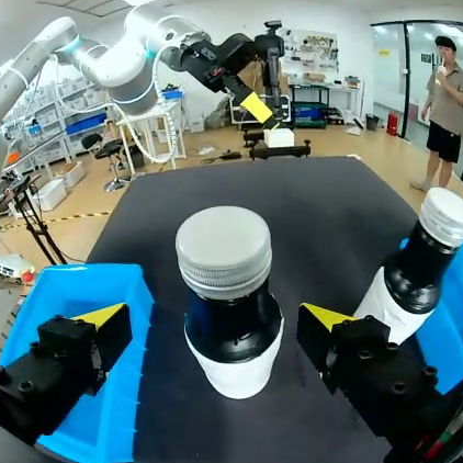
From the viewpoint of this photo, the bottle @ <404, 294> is 12.2 cm away.
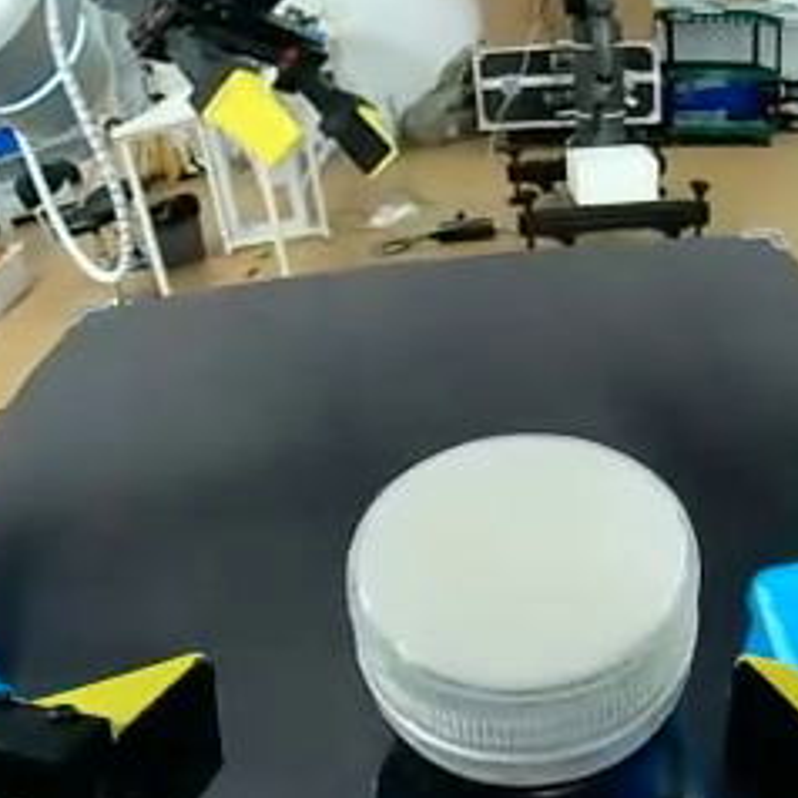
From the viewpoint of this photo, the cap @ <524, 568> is 7.5 cm away.
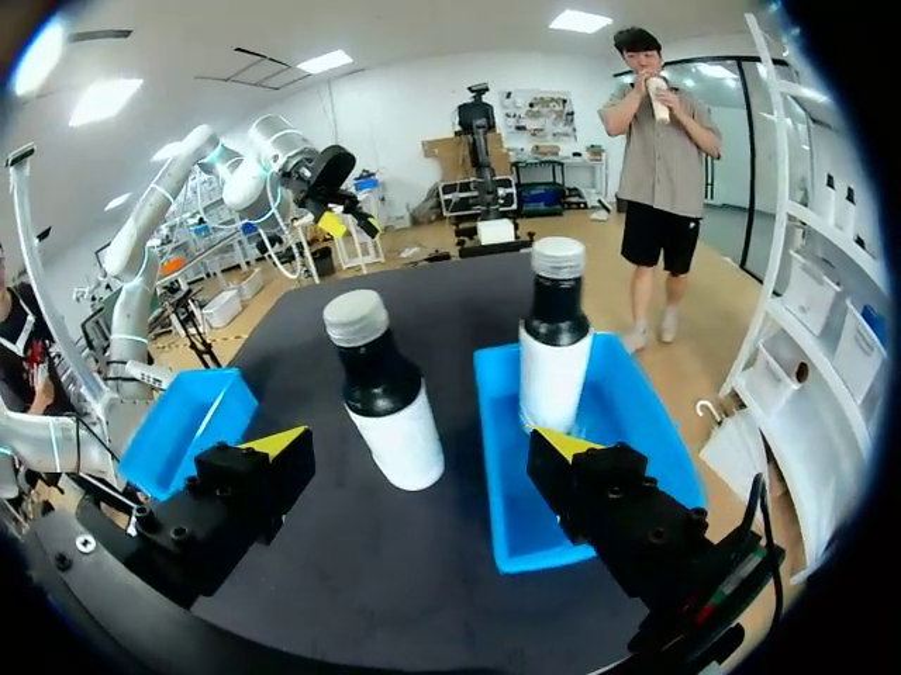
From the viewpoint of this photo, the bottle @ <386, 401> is 20.0 cm away.
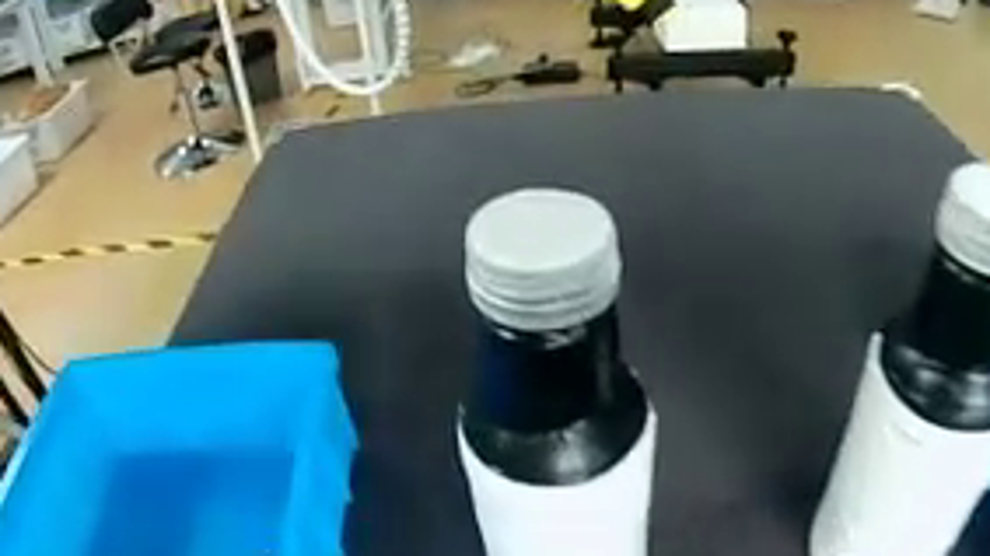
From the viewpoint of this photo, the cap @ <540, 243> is 18.6 cm away.
